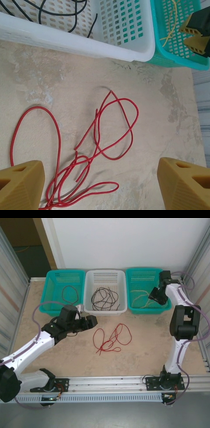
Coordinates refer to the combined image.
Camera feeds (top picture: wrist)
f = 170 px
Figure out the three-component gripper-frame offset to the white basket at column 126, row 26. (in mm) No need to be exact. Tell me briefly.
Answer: You'd move 48 mm right, 63 mm up and 265 mm forward.
